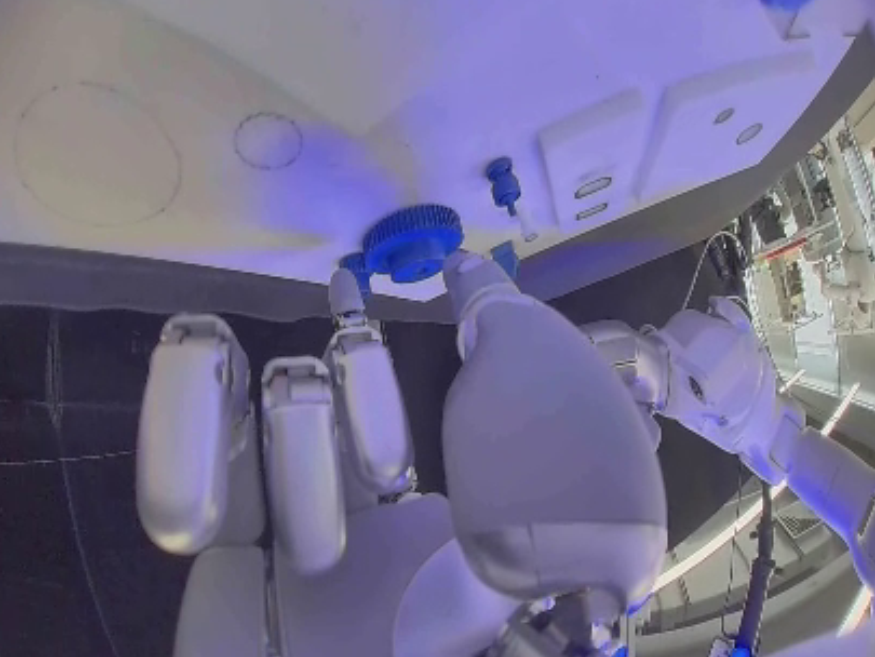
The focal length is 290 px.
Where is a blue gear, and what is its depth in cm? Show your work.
Location: (413, 243)
Edge pixels: (365, 256), (462, 232)
Size in the image = sqrt((462 - 365)^2 + (256 - 232)^2) = 100 px
True size ≈ 5.4 cm
Distance = focal length * true size / size in the image = 290 * 5.4 / 100 = 15.7 cm
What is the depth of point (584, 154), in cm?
11.7
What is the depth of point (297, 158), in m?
0.093
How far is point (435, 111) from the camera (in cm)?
9.2
